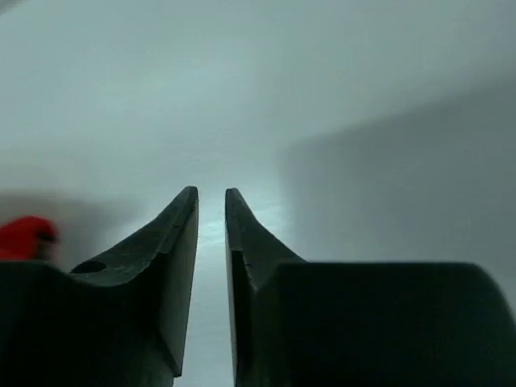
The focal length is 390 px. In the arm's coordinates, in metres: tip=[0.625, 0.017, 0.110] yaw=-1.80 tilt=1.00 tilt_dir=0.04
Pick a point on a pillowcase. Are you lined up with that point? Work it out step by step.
Pillowcase: at (14, 236)
Where the gripper would land, going straight down: (267, 189)
Error right in the image: about -0.177 m
Error up in the image: about -0.035 m
Image right, in the arm's axes = (cos(yaw), sin(yaw)) = (cos(-1.80), sin(-1.80)) = (-0.227, -0.974)
Image up, in the arm's axes = (-sin(yaw), cos(yaw)) = (0.974, -0.227)
Move = error right * image right + error up * image up = -0.177 * (-0.227, -0.974) + (-0.035) * (0.974, -0.227) = (0.006, 0.180) m
Goal = tip + move = (0.625, 0.017) + (0.006, 0.180) = (0.631, 0.197) m
Length of the move = sqrt(0.006^2 + 0.180^2) = 0.180 m
Lined up (within 0.02 m)? 0.180 >= 0.02, so no
